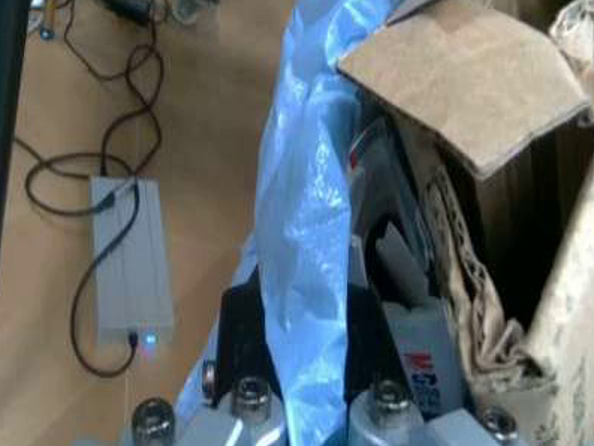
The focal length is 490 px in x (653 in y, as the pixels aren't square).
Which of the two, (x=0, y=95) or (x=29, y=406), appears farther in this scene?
(x=29, y=406)

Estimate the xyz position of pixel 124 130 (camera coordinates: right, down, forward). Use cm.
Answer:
(-38.3, -15.2, 106.8)

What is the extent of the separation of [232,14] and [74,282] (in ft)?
2.710

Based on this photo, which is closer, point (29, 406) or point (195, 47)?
point (29, 406)

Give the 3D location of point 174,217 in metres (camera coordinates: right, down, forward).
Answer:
(-0.259, -0.007, 1.013)

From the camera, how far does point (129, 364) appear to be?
82.1 cm

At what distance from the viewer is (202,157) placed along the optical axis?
3.707 feet

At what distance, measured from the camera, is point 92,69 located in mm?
1109

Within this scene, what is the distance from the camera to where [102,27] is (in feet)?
3.906

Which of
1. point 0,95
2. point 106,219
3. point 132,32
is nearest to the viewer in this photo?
point 0,95

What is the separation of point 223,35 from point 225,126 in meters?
0.276

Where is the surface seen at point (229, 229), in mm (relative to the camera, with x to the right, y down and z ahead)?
(-148, 13, 1064)

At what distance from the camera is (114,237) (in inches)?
35.02

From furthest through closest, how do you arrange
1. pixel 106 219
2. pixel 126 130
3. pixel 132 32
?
pixel 132 32, pixel 126 130, pixel 106 219

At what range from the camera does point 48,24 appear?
42.89 inches

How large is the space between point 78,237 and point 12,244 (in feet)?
0.374

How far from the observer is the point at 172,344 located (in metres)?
0.875

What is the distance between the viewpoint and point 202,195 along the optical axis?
1077 millimetres

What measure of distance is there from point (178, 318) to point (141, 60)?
1.781 ft

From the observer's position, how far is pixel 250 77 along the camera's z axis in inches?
52.88

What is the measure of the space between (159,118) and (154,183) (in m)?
0.192

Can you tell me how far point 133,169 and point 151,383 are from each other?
0.372 metres

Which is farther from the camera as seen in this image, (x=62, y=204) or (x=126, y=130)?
(x=126, y=130)
